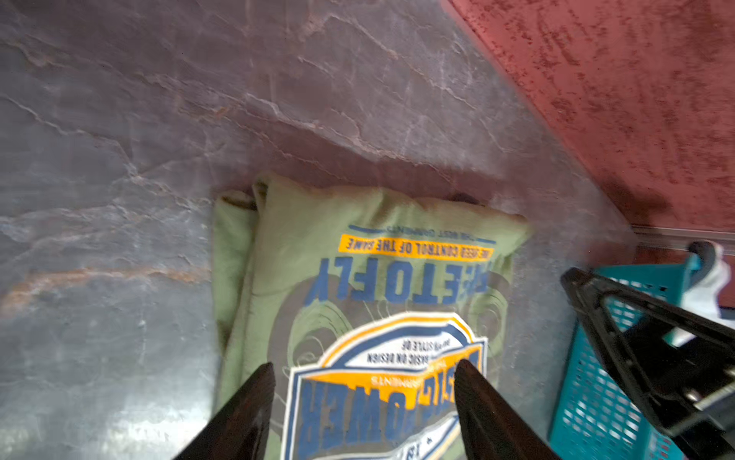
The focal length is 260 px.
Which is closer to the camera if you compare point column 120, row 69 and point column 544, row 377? point column 120, row 69
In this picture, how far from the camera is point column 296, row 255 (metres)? approximately 0.140 meters
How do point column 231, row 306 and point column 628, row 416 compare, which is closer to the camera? point column 231, row 306
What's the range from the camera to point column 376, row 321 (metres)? approximately 0.177 meters
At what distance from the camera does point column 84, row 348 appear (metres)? approximately 0.128 meters
